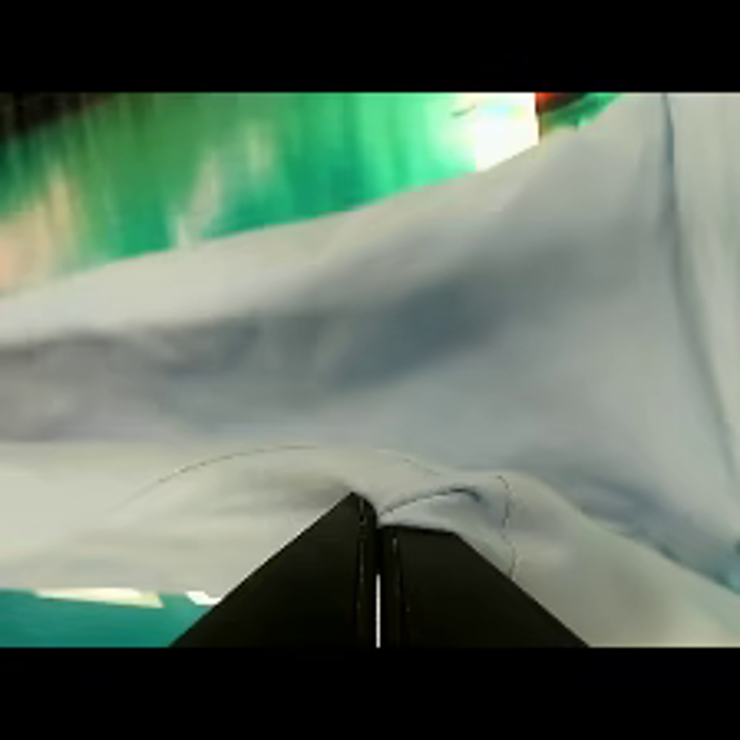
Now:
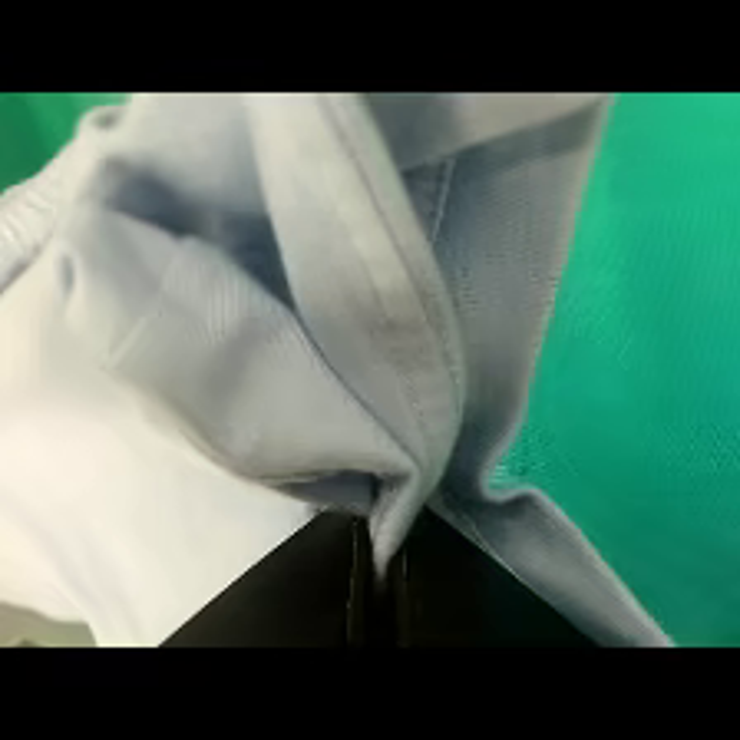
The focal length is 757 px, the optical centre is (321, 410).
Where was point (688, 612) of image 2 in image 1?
out of view
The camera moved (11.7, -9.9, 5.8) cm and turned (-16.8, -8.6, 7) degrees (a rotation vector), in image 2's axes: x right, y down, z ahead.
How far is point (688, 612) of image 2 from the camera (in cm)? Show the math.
Match in image 1: out of view, so can't triangulate
Depth ~ 13.3 cm
